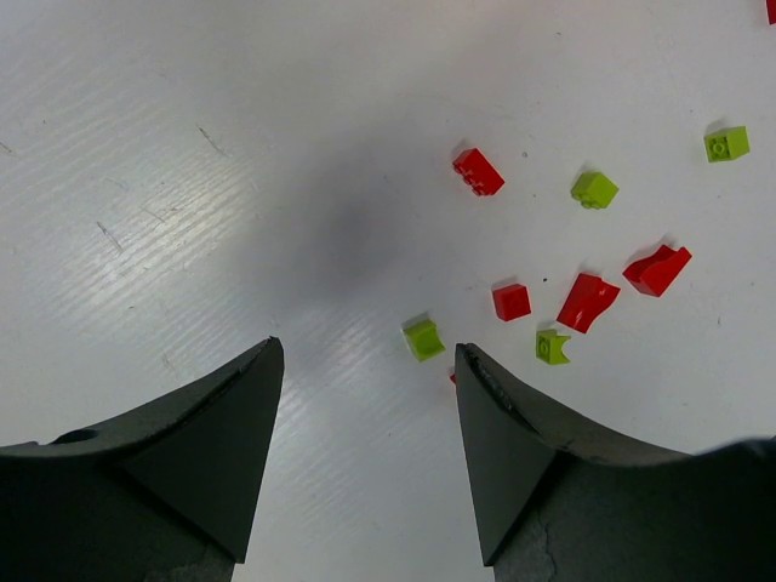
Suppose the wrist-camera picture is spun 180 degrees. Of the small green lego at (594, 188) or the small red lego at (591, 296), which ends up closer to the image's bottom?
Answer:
The small green lego.
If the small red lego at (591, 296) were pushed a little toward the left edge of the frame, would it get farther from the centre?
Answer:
No.
